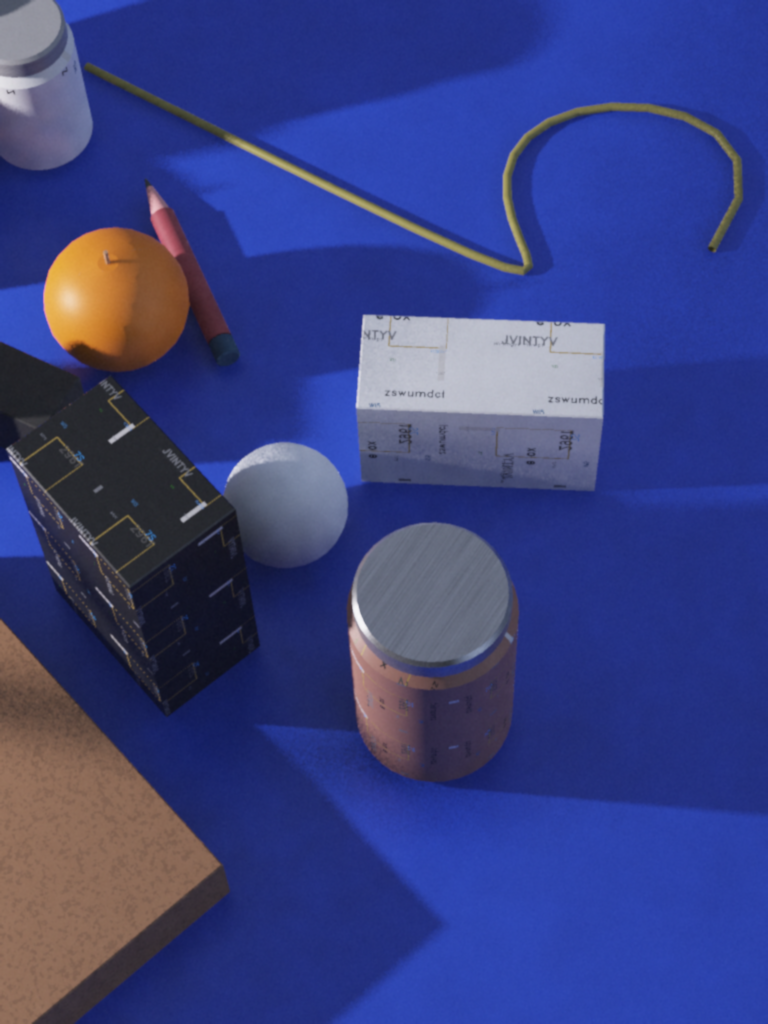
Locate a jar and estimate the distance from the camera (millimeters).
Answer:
[433, 651], 1032 millimeters

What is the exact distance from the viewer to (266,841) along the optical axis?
1.144 m

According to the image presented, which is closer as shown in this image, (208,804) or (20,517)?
(208,804)

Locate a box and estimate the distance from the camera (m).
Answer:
(138, 543), 1.048 m

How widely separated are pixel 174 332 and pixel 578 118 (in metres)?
0.291

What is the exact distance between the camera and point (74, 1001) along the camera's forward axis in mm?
1080

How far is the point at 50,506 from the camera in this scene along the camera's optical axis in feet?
3.522

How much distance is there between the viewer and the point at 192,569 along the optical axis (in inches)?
42.14

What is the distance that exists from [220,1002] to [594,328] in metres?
0.396

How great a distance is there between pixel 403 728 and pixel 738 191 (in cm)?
41.8

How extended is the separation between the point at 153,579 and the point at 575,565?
0.266m

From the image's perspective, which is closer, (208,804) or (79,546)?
(79,546)

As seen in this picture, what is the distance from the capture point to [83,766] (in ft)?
3.676

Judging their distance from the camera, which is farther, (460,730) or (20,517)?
(20,517)

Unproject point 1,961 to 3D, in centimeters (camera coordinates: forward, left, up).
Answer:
(107.5, 18.3, -21.5)

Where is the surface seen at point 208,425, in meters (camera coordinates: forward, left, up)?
(1.258, 0.098, 0.048)

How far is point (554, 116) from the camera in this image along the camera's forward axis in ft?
4.416

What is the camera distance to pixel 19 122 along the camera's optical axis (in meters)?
1.296

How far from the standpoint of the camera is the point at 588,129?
4.420 ft
